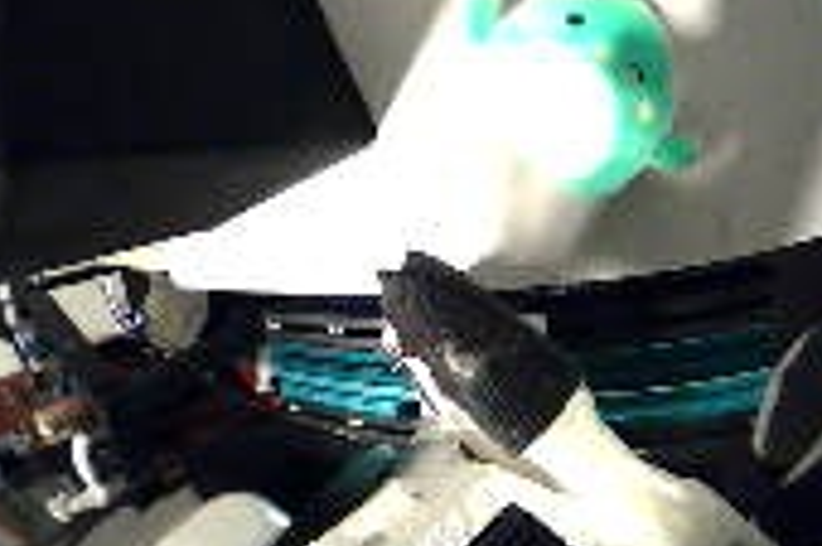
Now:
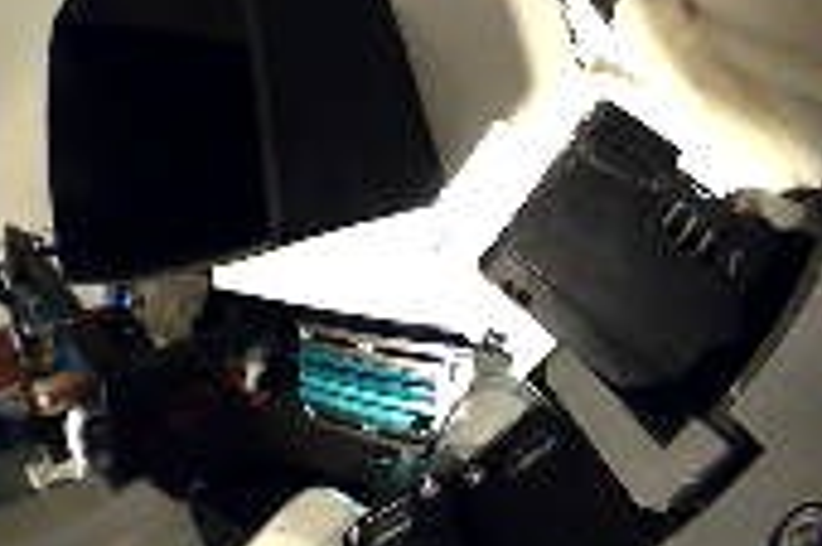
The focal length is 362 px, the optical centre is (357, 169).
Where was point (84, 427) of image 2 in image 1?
[89, 452]
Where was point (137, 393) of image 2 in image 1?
[137, 411]
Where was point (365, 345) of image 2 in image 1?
[335, 329]
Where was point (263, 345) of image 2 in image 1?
[270, 346]
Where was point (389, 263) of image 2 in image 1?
[332, 229]
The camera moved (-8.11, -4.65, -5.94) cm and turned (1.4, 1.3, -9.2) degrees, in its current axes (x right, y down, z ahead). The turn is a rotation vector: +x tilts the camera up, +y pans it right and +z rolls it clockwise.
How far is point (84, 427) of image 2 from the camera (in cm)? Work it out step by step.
Match in image 1: (89, 452)
Lens distortion: too large to triangulate
Depth: about 57.5 cm
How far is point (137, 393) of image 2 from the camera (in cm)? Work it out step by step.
Match in image 1: (137, 411)
Lens distortion: too large to triangulate
Depth: about 69.9 cm
